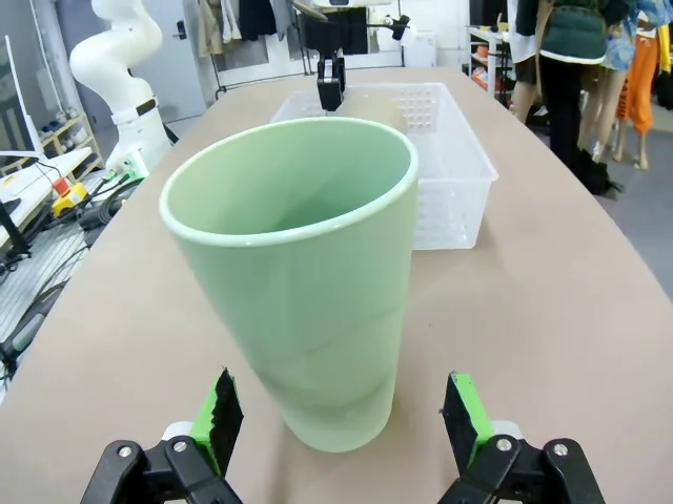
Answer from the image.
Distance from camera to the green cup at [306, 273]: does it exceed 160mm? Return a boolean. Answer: False
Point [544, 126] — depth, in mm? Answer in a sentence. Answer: Relative to the camera, point [544, 126] sits at a depth of 2464mm.
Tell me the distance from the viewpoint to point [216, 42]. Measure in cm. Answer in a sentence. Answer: The camera sees point [216, 42] at a depth of 316.5cm.
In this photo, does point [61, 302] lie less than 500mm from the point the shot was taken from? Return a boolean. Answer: True
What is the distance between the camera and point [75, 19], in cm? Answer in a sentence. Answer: The distance from the camera to point [75, 19] is 281.4cm.
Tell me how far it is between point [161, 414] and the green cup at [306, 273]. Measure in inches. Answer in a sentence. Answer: Going straight from point [161, 414] to the green cup at [306, 273] covers 7.9in.
